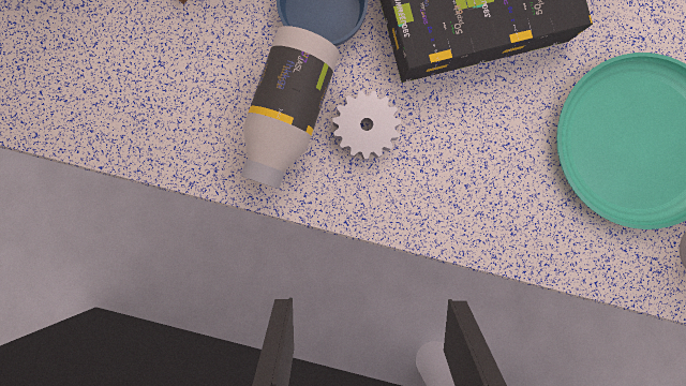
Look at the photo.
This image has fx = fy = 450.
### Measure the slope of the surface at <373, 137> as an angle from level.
~0°

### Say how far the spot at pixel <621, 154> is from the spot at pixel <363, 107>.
~0.21 meters

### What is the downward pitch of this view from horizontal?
~87°

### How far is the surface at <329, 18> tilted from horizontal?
~0°

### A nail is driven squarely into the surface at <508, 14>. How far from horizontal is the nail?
~90°

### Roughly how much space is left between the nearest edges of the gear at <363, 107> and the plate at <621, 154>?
~0.12 meters

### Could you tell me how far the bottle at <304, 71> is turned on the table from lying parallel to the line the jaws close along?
~72°

